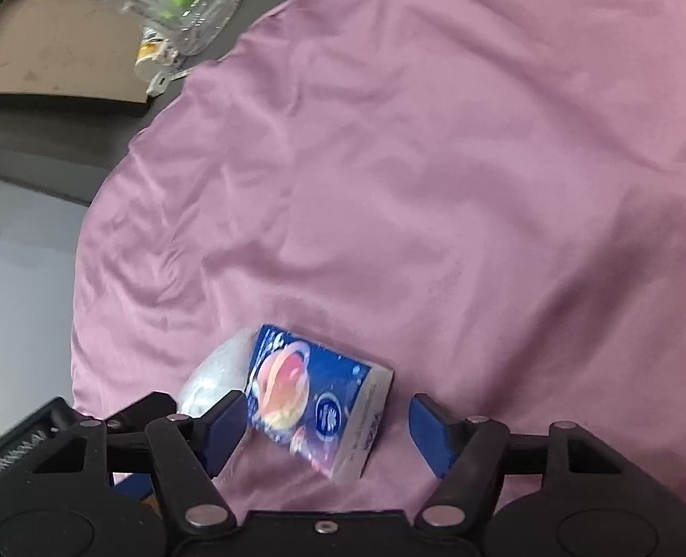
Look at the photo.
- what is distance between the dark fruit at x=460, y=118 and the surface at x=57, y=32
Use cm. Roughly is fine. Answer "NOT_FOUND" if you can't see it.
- NOT_FOUND
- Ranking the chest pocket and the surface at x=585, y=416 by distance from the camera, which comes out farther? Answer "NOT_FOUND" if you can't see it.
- NOT_FOUND
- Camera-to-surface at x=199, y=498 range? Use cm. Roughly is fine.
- I'd say 6 cm.
